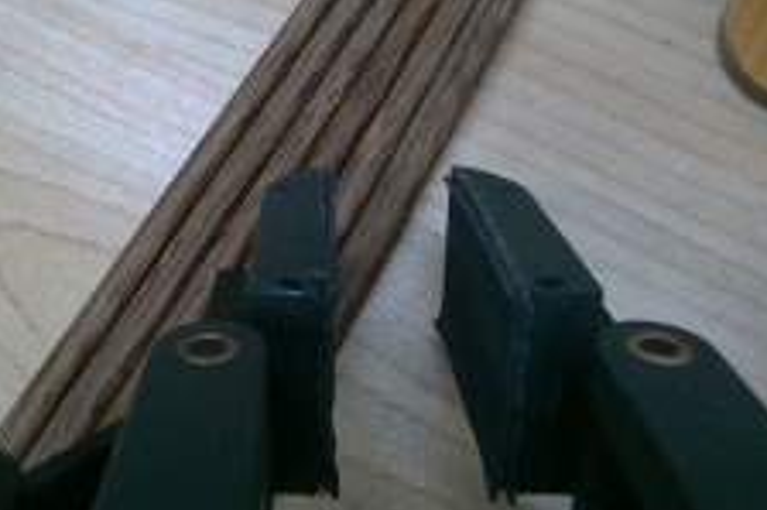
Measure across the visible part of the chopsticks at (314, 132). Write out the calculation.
Real size ~ 3.5 cm
Edge pixels: (243, 82), (411, 200)
Size in pixels = sqrt((411 - 243)**2 + (200 - 82)**2) = 205 px
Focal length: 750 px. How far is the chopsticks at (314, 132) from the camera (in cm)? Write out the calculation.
Depth = focal length * real size / size in pixels = 750 * 3.5 / 205 = 12.8 cm
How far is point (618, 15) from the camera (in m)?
0.132
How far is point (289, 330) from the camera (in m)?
0.072
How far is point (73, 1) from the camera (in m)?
0.144
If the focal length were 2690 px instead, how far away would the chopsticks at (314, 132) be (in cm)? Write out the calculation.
Depth = focal length * real size / size in pixels = 2690 * 3.5 / 205 = 45.9 cm
